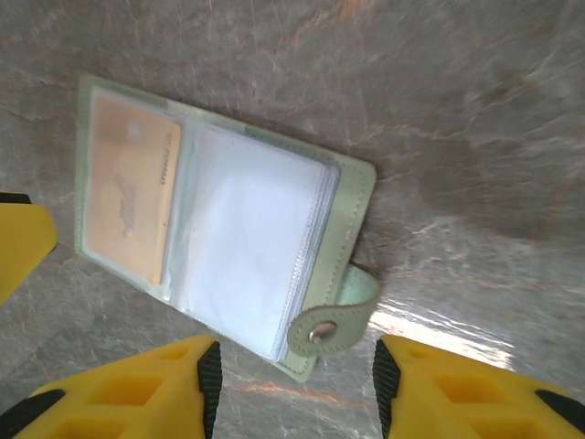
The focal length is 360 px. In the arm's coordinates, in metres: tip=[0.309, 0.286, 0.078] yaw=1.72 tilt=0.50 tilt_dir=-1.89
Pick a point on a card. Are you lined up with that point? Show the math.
Card: at (132, 187)
Where the gripper would land: (330, 310)
Gap right in the picture ≈ -0.117 m
Gap up in the picture ≈ 0.029 m
Picture right, in the arm's axes = (cos(yaw), sin(yaw)) = (cos(1.72), sin(1.72)) = (-0.149, 0.989)
Picture up, in the arm's axes = (-sin(yaw), cos(yaw)) = (-0.989, -0.149)
Move = gap right · picture right + gap up · picture up = -0.117 · (-0.149, 0.989) + 0.029 · (-0.989, -0.149) = (-0.011, -0.120) m
Target = tip + move = (0.309, 0.286) + (-0.011, -0.120) = (0.298, 0.166) m
Length of the move = √((-0.011)² + (-0.120)²) = 0.121 m
Lined up (within 0.02 m)? 0.121 ≥ 0.02, so no
